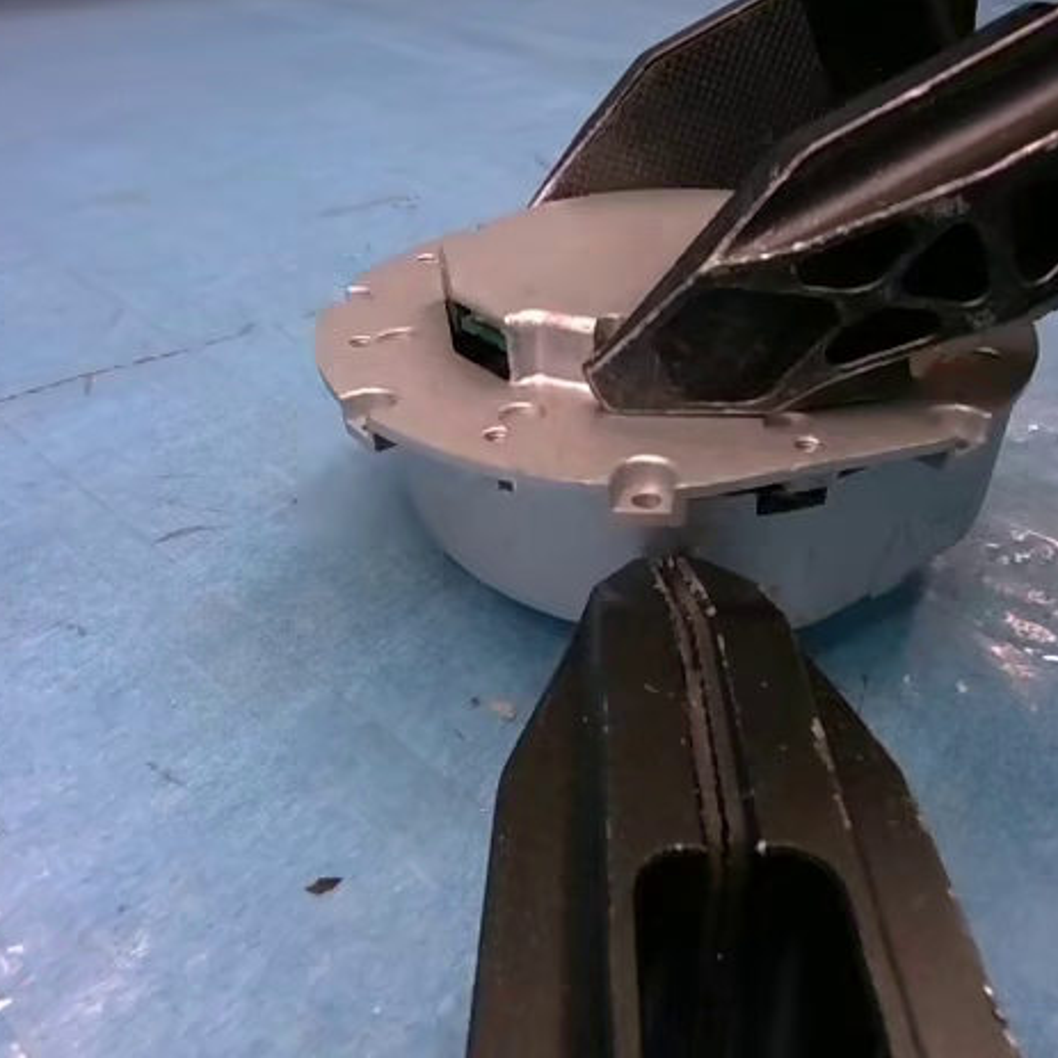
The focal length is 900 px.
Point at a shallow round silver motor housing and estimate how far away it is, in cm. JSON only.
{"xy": [540, 487], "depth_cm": 9.5}
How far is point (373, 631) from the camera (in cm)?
12.7
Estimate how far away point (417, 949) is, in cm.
9.2
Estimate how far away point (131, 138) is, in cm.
28.7
